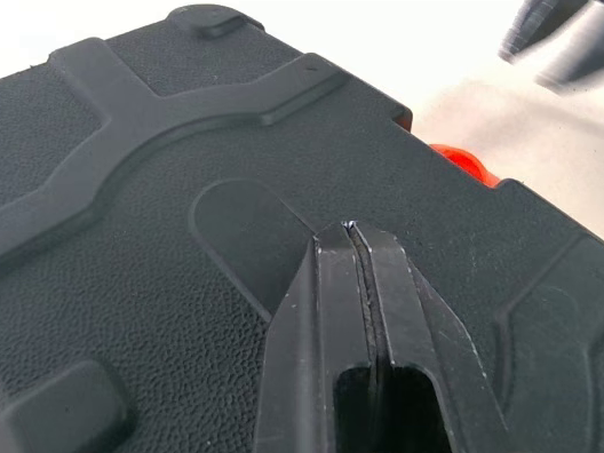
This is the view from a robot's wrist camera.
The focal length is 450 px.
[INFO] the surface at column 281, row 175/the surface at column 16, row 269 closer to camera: The surface at column 16, row 269.
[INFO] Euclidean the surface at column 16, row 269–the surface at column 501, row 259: 12 cm.
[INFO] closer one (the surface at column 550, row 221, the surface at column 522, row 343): The surface at column 522, row 343.
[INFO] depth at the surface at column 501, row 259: 12 cm.
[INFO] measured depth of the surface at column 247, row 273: 11 cm.
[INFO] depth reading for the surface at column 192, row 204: 13 cm.
